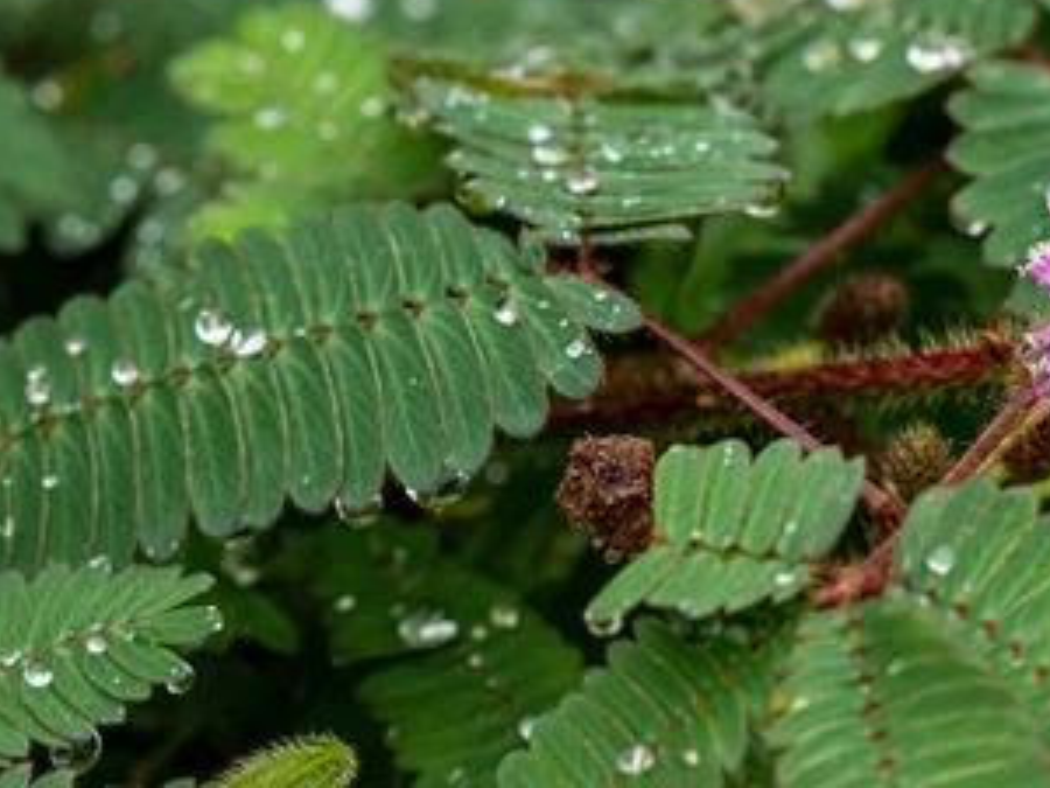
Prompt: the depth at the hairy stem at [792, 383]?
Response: 0.241 m.

